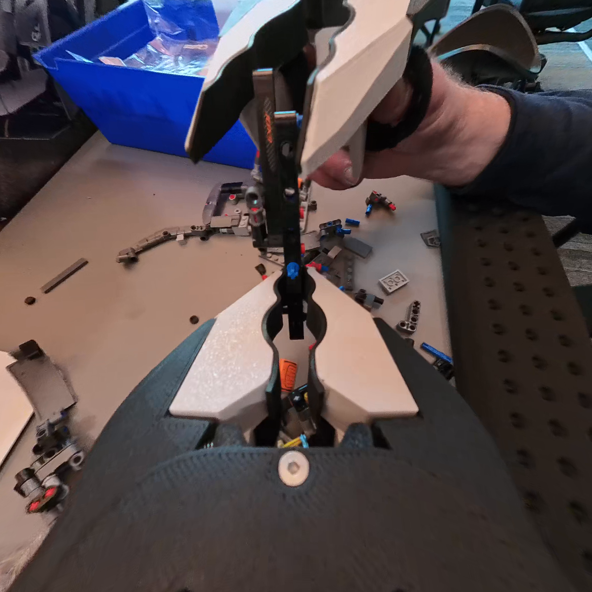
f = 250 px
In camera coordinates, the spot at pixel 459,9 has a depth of 2141 millimeters.
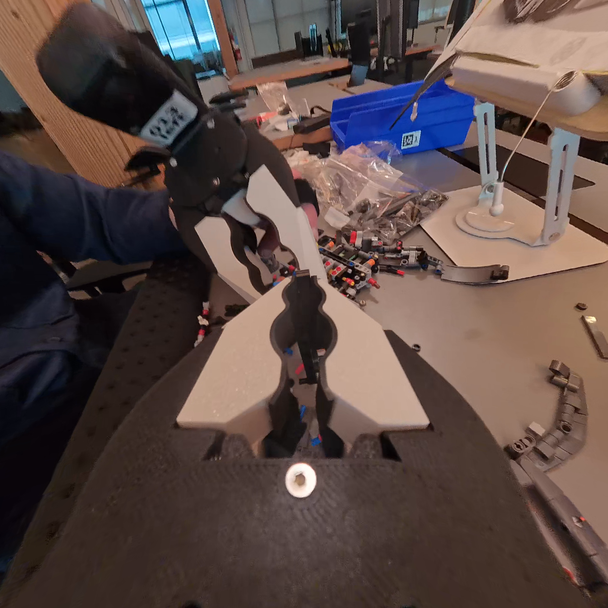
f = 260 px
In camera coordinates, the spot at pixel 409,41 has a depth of 3784 millimeters.
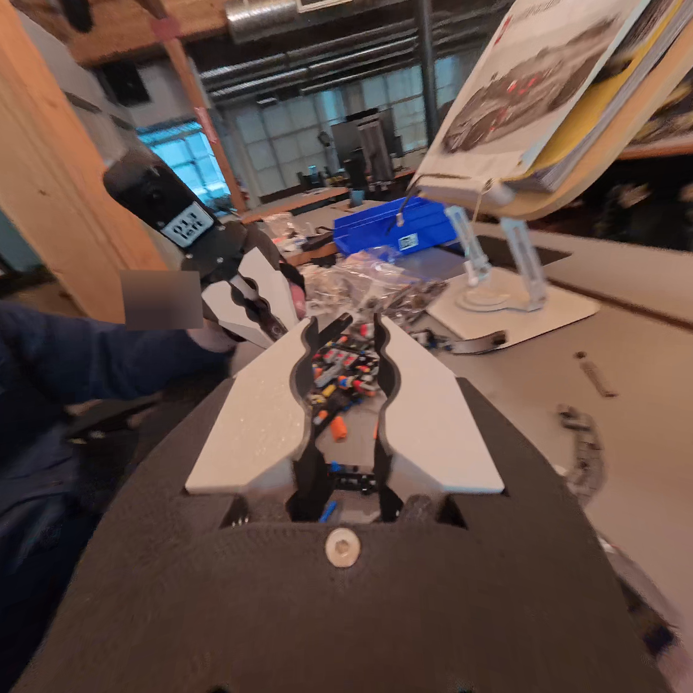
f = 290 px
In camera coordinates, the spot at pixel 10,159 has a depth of 580 millimeters.
